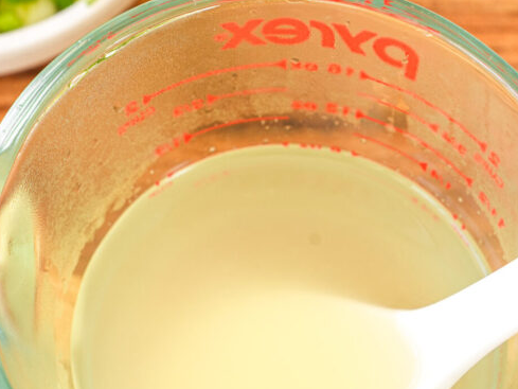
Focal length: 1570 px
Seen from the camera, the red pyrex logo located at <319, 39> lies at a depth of 29.2 cm.
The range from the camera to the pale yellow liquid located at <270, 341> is 30.1 cm.
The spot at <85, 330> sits 30.1 cm from the camera.
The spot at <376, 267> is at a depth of 31.0 cm.
